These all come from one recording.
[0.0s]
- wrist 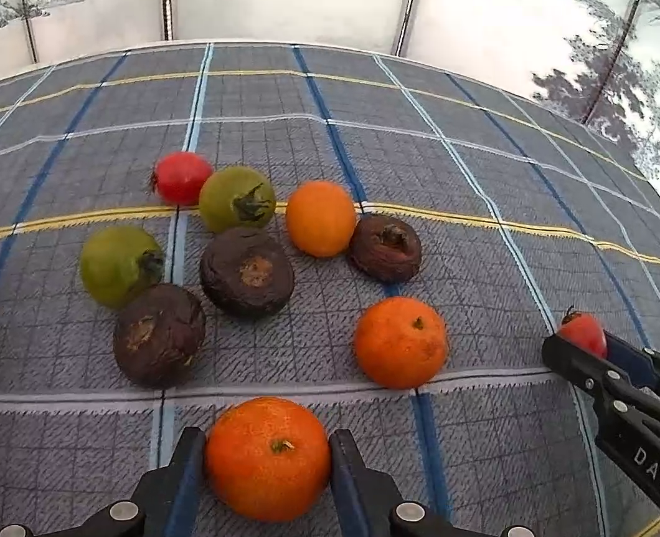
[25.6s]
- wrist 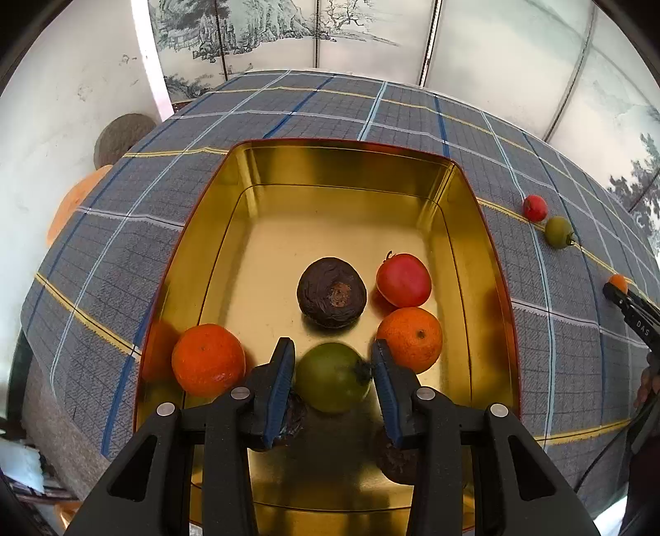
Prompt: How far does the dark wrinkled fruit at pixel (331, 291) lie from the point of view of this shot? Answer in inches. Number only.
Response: 5.2

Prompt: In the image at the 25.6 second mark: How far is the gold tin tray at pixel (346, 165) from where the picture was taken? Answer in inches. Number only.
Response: 7.2

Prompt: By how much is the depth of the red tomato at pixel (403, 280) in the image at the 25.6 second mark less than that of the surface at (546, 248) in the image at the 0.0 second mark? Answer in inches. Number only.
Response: 4.3

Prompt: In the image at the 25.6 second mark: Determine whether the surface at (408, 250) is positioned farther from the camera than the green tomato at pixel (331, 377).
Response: yes

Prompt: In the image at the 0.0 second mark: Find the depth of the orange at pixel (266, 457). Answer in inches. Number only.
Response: 3.7

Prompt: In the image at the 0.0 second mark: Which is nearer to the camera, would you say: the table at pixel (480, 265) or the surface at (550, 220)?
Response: table at pixel (480, 265)

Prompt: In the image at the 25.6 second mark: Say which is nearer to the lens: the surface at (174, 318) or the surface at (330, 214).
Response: surface at (174, 318)

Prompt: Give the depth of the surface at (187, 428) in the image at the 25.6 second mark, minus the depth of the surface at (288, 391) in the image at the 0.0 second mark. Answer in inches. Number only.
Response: -3.2

